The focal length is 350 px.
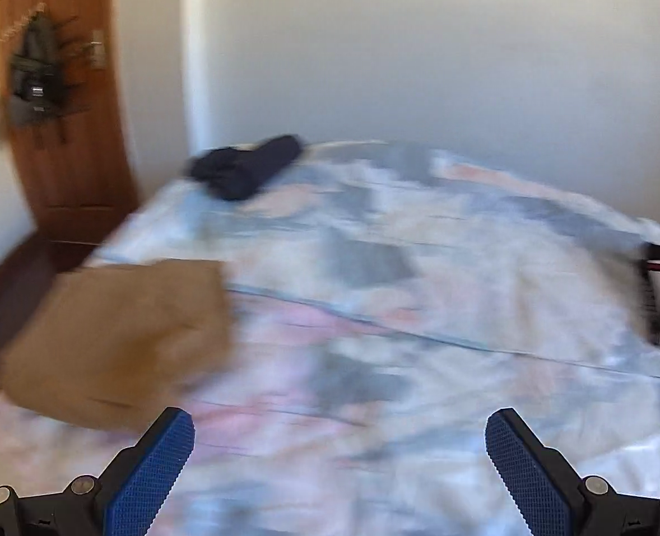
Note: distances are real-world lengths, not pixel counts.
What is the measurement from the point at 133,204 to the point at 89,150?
355mm

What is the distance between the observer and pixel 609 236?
0.644m

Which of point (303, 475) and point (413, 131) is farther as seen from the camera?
point (413, 131)

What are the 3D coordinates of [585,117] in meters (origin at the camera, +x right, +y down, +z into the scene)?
(0.876, -0.562, 0.885)

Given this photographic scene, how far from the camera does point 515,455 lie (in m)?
0.083

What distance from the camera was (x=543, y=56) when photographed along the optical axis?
2.687 ft

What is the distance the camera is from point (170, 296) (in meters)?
0.418

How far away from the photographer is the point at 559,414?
359 millimetres

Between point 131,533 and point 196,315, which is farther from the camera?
point 196,315

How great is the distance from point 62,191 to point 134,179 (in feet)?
1.812

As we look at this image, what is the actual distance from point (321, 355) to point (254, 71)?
3.492 ft

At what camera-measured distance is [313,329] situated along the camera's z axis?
447 mm

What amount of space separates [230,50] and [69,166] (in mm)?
977

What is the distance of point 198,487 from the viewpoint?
0.270 metres

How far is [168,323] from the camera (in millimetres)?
380

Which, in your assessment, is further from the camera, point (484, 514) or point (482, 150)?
point (482, 150)

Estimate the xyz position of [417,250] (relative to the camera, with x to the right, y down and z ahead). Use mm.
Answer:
(154, -32, 598)

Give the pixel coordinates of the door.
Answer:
(64, 95)
